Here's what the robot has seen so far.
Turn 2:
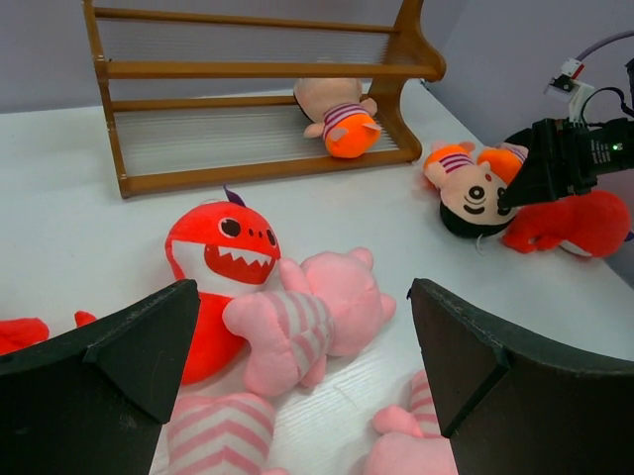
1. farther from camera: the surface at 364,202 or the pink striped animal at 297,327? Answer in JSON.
{"estimate": "surface at 364,202"}
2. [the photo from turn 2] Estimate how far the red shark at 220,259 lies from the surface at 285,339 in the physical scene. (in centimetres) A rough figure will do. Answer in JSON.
{"estimate_cm": 11}
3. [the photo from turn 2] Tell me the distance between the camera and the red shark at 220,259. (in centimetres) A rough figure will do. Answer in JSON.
{"estimate_cm": 39}
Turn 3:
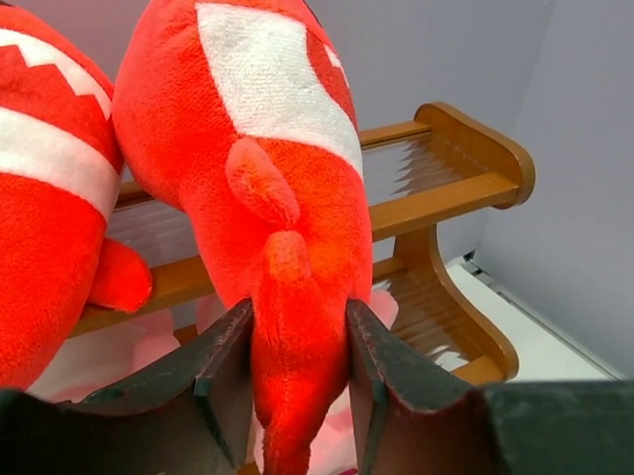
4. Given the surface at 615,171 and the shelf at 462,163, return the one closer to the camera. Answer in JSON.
{"estimate": "shelf at 462,163"}
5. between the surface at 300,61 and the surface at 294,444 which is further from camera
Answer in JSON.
{"estimate": "surface at 300,61"}
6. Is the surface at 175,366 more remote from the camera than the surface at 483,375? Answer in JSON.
{"estimate": false}
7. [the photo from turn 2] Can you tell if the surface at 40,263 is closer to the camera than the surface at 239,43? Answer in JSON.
{"estimate": true}
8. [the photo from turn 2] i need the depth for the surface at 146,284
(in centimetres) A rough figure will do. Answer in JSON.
{"estimate_cm": 44}
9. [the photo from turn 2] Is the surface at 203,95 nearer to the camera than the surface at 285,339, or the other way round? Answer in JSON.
{"estimate": "surface at 285,339"}
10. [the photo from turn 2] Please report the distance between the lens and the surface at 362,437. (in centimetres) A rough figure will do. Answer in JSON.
{"estimate_cm": 40}
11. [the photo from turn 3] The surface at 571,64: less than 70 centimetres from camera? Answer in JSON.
{"estimate": true}
